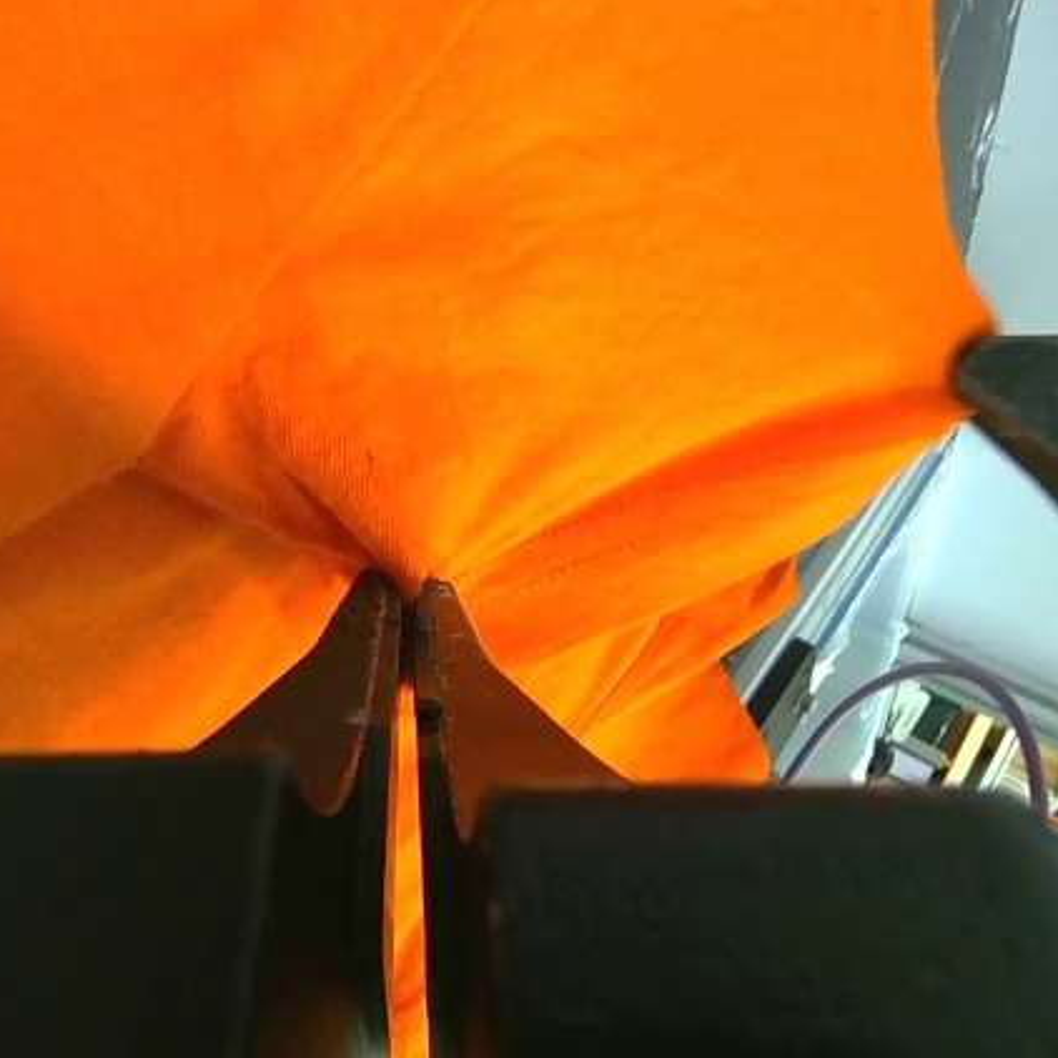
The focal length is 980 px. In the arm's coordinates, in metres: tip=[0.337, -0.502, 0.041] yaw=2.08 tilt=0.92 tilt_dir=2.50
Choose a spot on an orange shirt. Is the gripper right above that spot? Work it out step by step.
Orange shirt: pixel (149, 244)
Going straight down, the gripper lands at: (334, 551)
Gap right in the image ≈ -0.025 m
Gap up in the image ≈ 0.056 m
Image right, in the arm's axes = (cos(yaw), sin(yaw)) = (cos(2.08), sin(2.08)) = (-0.487, 0.873)
Image up, in the arm's axes = (-sin(yaw), cos(yaw)) = (-0.873, -0.487)
Move = gap right × image right + gap up × image up = -0.025 × (-0.487, 0.873) + 0.056 × (-0.873, -0.487) = (-0.037, -0.049) m
Goal = tip + move = (0.337, -0.502) + (-0.037, -0.049) = (0.300, -0.551) m
Distance to move = √((-0.037)² + (-0.049)²) = 0.061 m
Lined up (within 0.02 m)? 0.061 ≥ 0.02, so no
